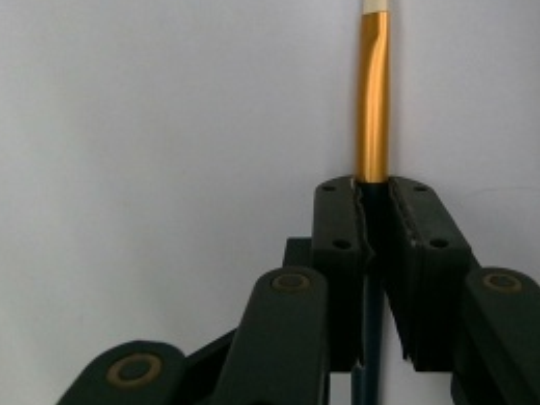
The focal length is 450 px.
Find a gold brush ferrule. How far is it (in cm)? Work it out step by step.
Pixel: (372, 106)
Edge pixels: (371, 182), (376, 13)
Apparent size = √((376 − 371)² + (182 − 13)²) = 169 px
Actual size ≈ 3.6 cm
Depth = focal length × actual size ÷ apparent size = 450 × 3.6 ÷ 169 = 9.6 cm
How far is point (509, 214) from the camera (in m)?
0.10
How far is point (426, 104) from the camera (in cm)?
9.9
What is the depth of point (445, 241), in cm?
7.4
